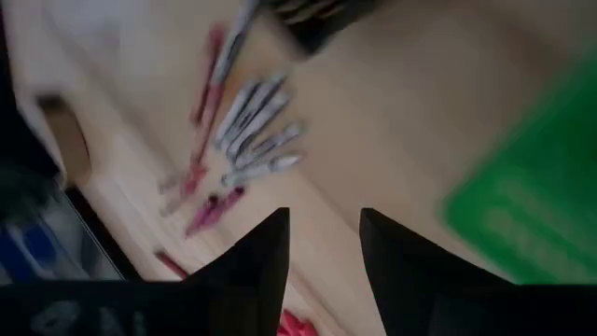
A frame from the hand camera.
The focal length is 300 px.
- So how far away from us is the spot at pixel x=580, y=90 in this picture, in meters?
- Maybe 0.116 m.
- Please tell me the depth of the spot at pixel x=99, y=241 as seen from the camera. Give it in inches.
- Roughly 19.1 in.
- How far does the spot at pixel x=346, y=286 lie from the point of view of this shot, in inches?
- About 8.8 in.
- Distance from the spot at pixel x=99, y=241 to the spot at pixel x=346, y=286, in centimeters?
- I get 44.7 cm.
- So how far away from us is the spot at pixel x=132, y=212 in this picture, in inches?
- It's roughly 16.2 in from the lens.
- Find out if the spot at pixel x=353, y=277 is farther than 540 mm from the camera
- no
